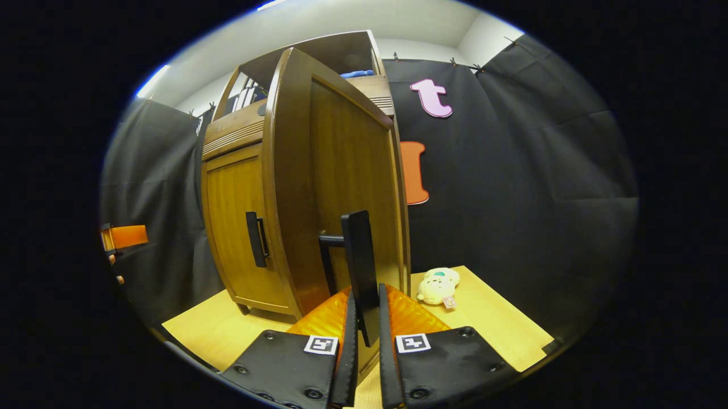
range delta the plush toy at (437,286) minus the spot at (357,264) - 0.444 m.
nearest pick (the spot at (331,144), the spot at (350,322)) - The spot at (350,322).
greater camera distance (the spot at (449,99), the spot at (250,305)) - The spot at (449,99).
